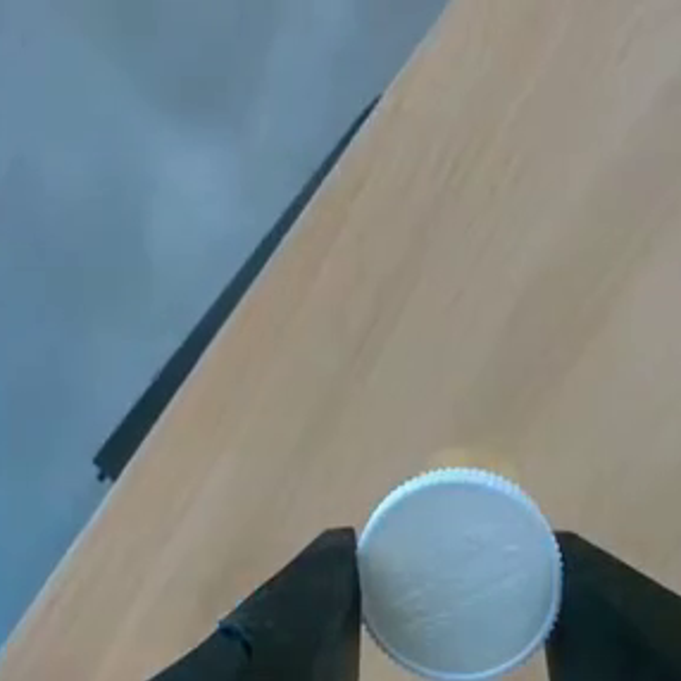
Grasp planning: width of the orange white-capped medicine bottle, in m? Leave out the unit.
0.03

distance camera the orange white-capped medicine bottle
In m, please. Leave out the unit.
0.10

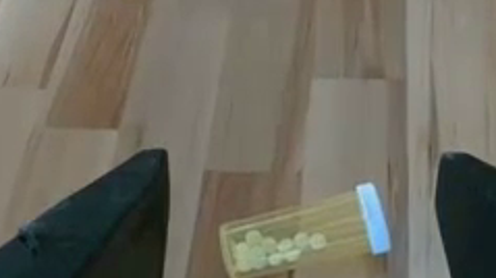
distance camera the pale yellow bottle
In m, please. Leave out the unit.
0.27

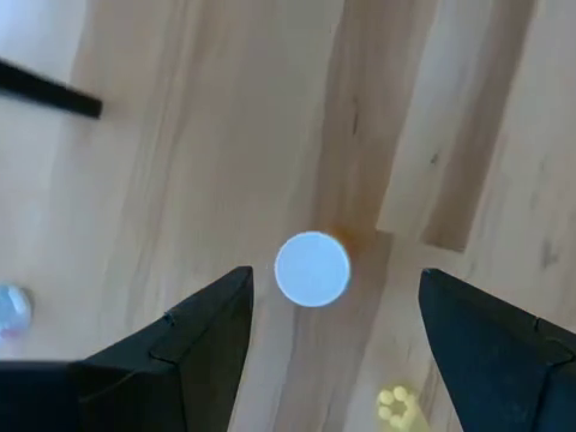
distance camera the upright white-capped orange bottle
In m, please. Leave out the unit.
0.14

